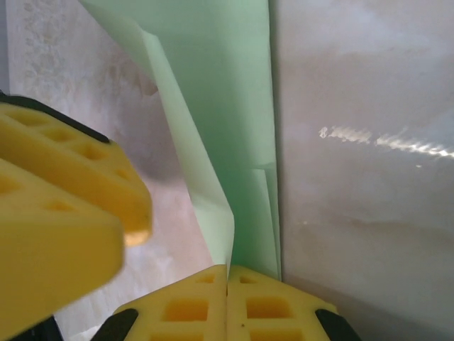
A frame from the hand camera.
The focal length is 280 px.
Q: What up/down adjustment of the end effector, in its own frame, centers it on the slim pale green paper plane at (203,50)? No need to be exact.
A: Up: 0.07 m.
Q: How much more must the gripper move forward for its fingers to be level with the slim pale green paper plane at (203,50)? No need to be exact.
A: Roughly 0.03 m.
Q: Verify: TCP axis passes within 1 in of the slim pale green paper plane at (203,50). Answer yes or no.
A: no
